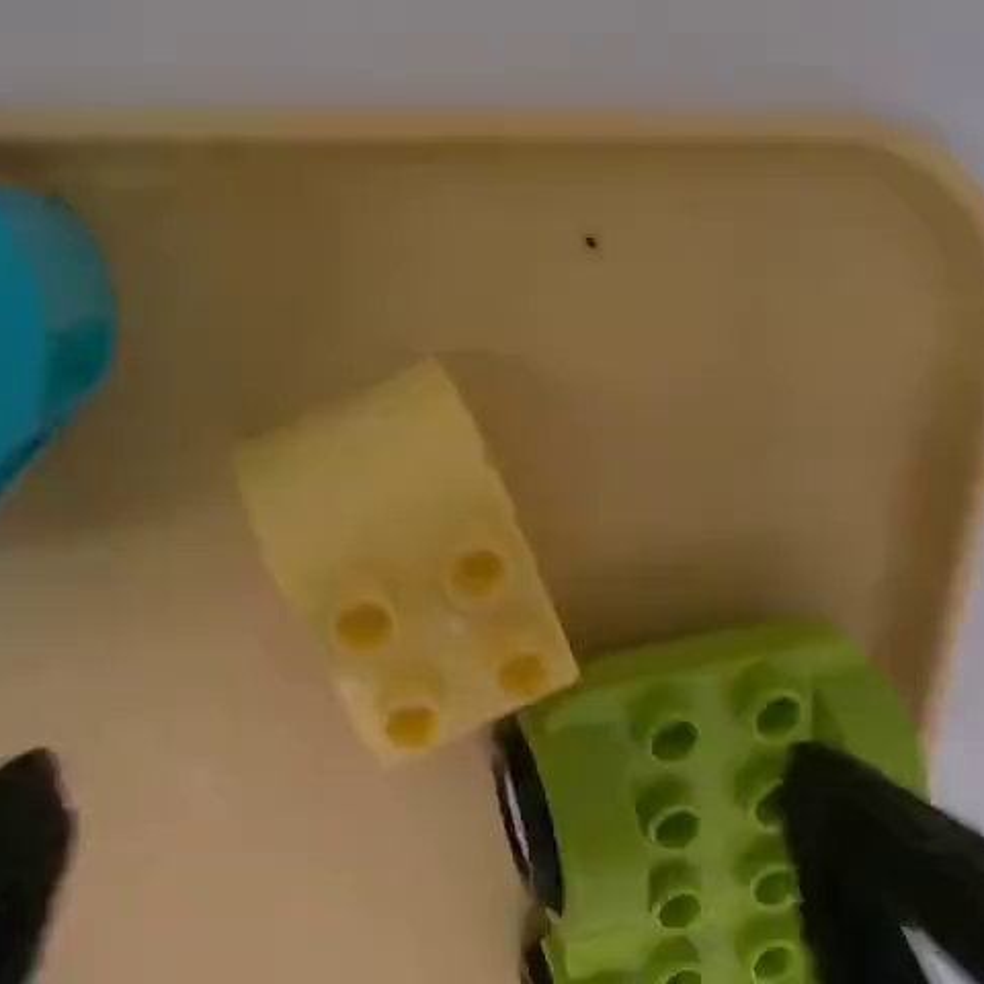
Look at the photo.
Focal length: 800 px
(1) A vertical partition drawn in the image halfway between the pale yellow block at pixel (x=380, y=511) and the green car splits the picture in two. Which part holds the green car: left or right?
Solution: right
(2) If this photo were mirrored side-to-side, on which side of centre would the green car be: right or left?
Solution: left
